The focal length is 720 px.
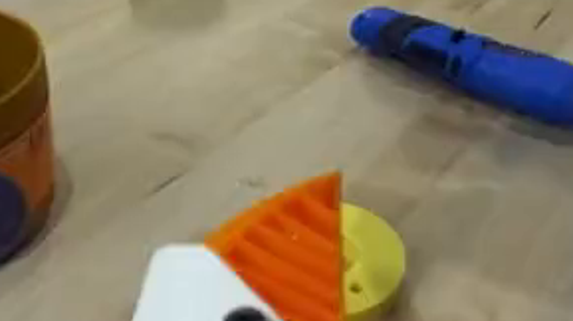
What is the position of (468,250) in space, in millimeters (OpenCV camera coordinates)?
(105, 52, 409)

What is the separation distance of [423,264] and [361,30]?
0.254 meters

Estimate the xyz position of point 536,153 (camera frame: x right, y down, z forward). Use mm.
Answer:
(172, -5, 485)

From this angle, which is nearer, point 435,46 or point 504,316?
point 504,316

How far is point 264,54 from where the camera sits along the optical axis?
60.5cm

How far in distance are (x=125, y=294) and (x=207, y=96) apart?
20.1 cm

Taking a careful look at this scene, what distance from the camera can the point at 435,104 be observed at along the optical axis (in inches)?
21.16

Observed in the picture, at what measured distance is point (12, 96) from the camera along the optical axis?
1.162 ft

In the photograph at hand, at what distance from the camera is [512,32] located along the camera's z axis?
63.6cm

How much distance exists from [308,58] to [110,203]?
224 mm

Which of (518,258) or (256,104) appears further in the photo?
(256,104)

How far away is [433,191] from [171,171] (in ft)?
0.553

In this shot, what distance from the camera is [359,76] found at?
0.572 m

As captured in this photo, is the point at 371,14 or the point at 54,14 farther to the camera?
the point at 54,14

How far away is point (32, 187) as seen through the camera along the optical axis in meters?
0.394

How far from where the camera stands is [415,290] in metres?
0.384

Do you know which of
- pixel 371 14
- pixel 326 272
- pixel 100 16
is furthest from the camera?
pixel 100 16

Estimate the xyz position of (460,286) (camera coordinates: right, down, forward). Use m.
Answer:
(0.095, 0.068, 0.387)

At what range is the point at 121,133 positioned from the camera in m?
0.509

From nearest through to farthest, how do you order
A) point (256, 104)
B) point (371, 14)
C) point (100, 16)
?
1. point (256, 104)
2. point (371, 14)
3. point (100, 16)

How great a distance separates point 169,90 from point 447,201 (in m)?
0.233

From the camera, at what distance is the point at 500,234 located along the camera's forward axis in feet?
1.378

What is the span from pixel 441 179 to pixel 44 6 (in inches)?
16.09
